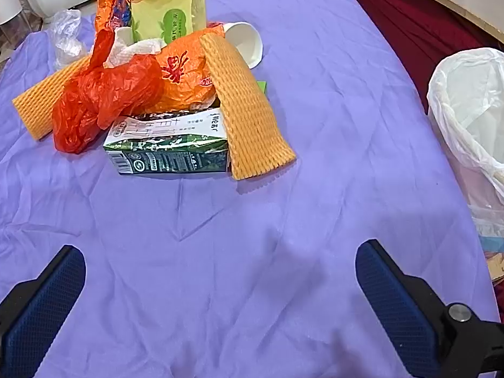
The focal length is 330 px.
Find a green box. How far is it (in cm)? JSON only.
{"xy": [191, 141], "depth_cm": 28.7}
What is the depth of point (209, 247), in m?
0.27
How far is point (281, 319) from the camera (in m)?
0.22
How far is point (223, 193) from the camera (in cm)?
30.0
